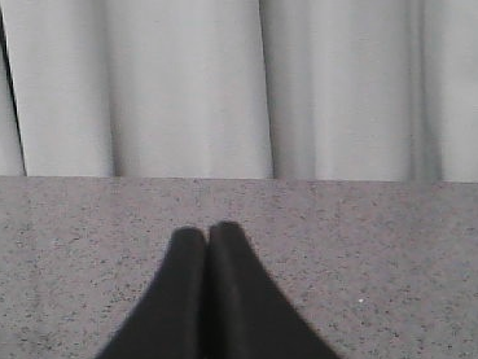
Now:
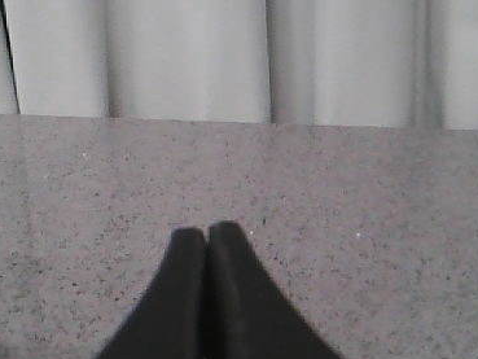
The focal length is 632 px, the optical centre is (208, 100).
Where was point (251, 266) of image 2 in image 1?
on the gripper
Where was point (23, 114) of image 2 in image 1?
[30, 176]
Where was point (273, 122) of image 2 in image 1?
[275, 178]
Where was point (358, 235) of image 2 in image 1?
[360, 301]
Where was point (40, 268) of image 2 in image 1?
[50, 344]
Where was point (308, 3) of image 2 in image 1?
[306, 62]
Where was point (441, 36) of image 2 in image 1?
[436, 92]
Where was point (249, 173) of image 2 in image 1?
[252, 234]
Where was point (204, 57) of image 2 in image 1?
[205, 117]
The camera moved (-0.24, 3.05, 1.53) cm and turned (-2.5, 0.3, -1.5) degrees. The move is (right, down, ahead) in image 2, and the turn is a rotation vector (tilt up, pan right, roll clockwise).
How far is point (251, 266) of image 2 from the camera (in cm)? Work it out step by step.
Match in image 1: it moves with the camera, so can't triangulate
Depth by eye: about 9.5 cm
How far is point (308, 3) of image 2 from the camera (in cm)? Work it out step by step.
Match in image 1: (306, 62)
Lens distortion: small
Without the rotation = (306, 62) rotated by (2.5, -0.3, 1.5) degrees = (304, 37)
Shift in y = 37 - 3 = 34 px
Pixels from centre = 37 - 100 = -63 px
Depth = (focal length * move down - pixels from centre * move ahead) / shift = (632 * 3.05 - (-63) * 1.53) / 34 = (1927.6 - (-96.39)) / 34 = 2023.99 / 34 = 59.5 cm
